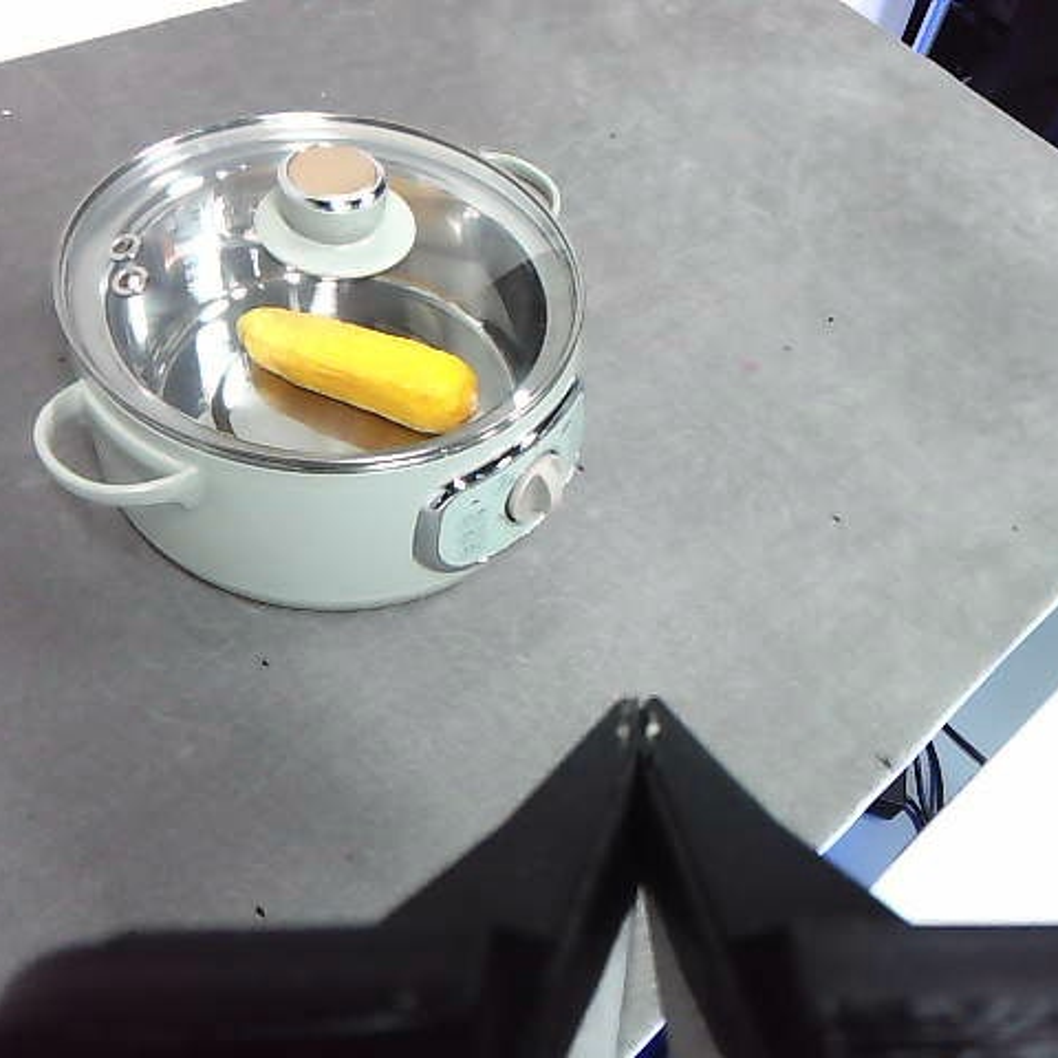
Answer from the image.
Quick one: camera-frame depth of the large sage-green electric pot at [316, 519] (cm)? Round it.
Close to 44 centimetres.
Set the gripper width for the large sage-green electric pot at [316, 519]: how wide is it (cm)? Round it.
It measures about 23 centimetres.
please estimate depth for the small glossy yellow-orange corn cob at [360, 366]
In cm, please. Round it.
The camera is 53 centimetres from the small glossy yellow-orange corn cob at [360, 366].
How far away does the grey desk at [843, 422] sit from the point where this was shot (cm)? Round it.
Maybe 68 centimetres.
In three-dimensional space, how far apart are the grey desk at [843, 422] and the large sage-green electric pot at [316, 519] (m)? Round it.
They're about 0.38 metres apart.
